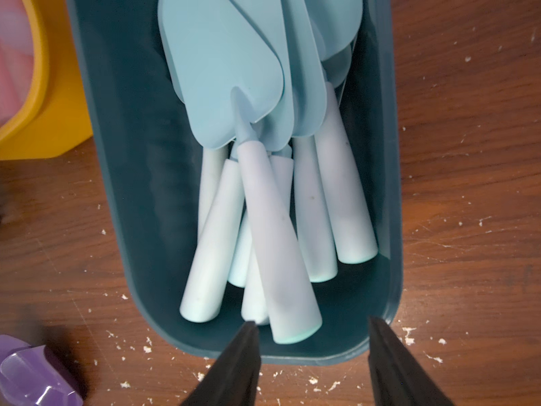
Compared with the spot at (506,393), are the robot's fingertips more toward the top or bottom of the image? The robot's fingertips are closer to the top edge than the spot at (506,393).
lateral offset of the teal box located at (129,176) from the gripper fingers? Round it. 11 centimeters left, roughly.
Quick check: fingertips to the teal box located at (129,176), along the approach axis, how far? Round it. That'd be 7 centimeters.
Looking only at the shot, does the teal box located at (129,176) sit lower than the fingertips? No.
